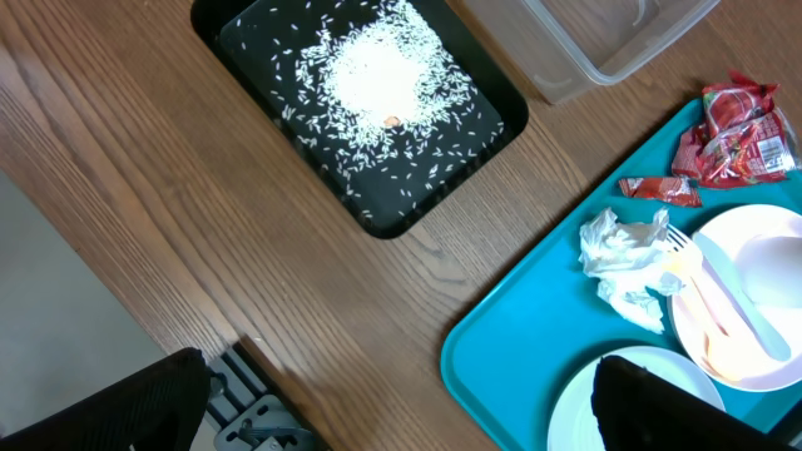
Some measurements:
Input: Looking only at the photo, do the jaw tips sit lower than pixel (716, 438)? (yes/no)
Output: No.
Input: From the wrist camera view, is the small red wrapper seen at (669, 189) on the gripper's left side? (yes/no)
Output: No.
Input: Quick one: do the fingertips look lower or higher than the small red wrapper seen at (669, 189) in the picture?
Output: Lower.
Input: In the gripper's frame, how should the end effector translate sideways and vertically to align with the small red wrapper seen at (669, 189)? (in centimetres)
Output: right by 26.0 / down by 6.8
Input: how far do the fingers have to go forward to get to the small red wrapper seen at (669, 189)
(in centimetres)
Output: 29.8
